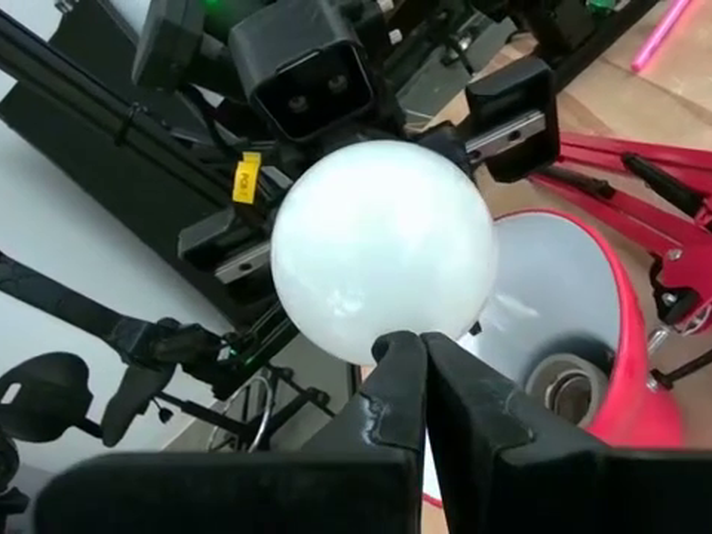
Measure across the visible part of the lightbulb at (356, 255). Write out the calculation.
Actual span ≈ 6.4 cm
Endpoints: (275, 280), (490, 215)
Apparent span = √((490 - 275)² + (280 - 215)²) = 225 px
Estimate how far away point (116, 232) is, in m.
2.645
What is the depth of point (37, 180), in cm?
241.0
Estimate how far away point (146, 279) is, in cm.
277.9
